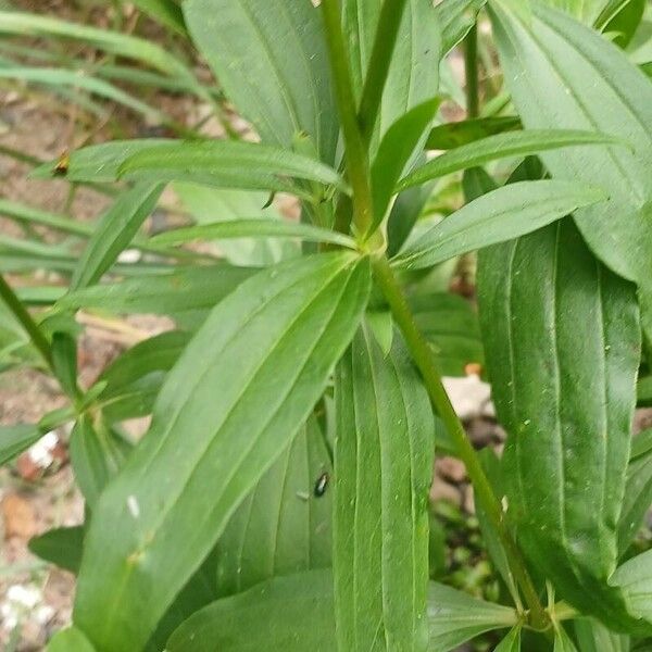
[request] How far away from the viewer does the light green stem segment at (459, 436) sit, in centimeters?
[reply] 27.5 cm.
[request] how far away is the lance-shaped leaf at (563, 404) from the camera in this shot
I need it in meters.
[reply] 0.278 m.
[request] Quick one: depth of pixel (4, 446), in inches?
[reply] 12.5 in.
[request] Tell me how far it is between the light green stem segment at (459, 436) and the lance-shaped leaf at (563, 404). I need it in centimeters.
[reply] 2.3 cm.
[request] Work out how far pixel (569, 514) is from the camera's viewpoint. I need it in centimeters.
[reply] 27.7 cm.
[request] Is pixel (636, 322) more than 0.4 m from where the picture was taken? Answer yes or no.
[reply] No.
